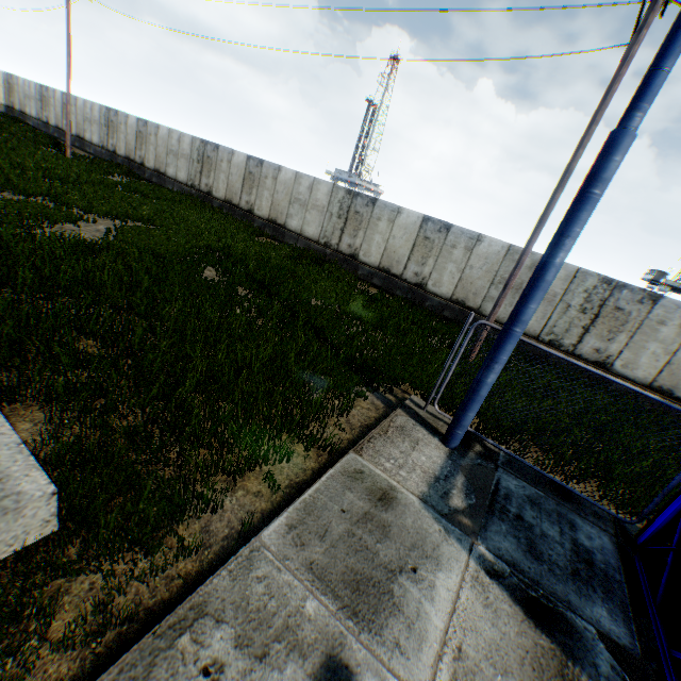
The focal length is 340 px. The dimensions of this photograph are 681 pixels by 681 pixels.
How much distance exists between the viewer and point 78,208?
12.4m

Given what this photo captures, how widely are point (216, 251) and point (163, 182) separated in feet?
48.3

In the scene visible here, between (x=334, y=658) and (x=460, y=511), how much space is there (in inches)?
103

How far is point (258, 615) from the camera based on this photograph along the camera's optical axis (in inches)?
116

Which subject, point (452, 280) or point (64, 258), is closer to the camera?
point (64, 258)

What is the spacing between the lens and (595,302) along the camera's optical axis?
12.0m

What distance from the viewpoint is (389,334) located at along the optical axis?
33.5ft

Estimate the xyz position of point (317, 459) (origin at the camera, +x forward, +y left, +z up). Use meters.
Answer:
(5.07, 0.34, -1.77)

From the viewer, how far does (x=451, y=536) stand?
4.33 metres

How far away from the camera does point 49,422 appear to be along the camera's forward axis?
166 inches

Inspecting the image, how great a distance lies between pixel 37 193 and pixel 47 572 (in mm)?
14557

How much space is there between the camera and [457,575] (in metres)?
3.87

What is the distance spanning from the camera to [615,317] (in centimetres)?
1178

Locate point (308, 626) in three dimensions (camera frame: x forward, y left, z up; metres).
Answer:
(2.98, 0.28, -2.50)

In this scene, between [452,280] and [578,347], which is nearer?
[578,347]

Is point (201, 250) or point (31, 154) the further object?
point (31, 154)

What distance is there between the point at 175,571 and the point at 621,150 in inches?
268

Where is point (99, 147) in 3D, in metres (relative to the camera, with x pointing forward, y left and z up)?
(26.47, 18.73, 15.01)

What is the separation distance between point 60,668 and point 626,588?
615 centimetres

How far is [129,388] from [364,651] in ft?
14.3

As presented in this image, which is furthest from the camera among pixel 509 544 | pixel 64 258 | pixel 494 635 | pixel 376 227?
pixel 376 227

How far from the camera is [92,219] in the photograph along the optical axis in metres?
12.1

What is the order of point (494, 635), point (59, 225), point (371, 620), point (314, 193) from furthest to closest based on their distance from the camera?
point (314, 193), point (59, 225), point (494, 635), point (371, 620)
